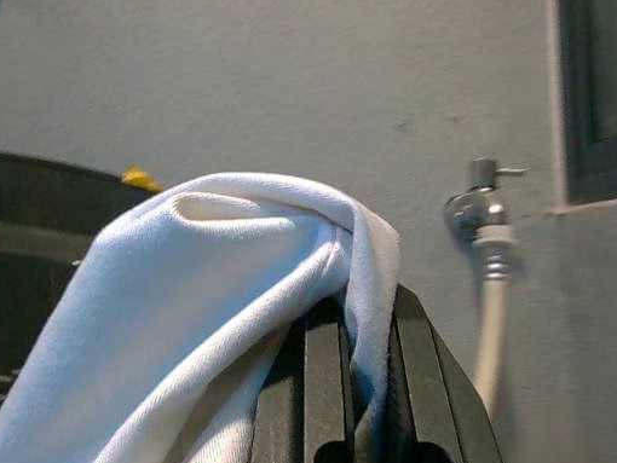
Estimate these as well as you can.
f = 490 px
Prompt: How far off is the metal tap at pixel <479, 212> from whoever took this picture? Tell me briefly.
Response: The depth is 0.469 m.

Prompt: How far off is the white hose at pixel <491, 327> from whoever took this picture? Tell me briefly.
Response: The depth is 0.451 m.

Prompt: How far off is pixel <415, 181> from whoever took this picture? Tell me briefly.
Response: The depth is 0.486 m.

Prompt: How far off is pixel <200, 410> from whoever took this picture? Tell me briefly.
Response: The depth is 0.078 m.

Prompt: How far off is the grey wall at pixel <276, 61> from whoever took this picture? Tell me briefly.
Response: The depth is 0.502 m.

